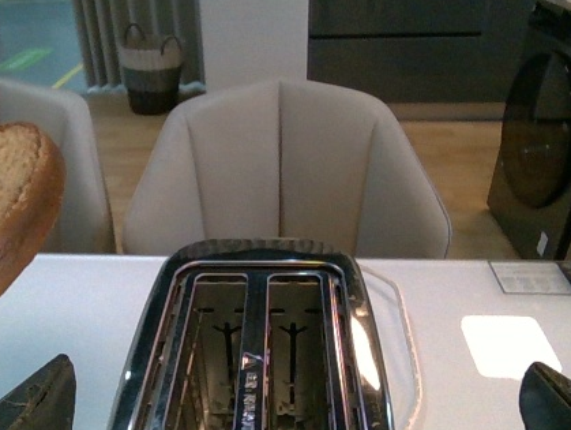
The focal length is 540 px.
- point (451,358) distance to camera (cm): 59.5
- closer to camera (point (382,126) vs point (357,348)): point (357,348)
- point (416,403) vs the toaster seen at (252,387) farther: point (416,403)
